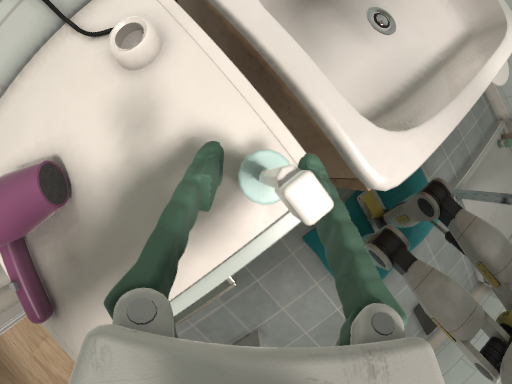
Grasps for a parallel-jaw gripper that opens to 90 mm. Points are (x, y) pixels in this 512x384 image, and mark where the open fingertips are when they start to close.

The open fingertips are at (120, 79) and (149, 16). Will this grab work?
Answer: Yes

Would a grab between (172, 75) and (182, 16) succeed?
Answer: No

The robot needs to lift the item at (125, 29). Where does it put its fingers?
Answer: [[111, 67], [165, 25]]

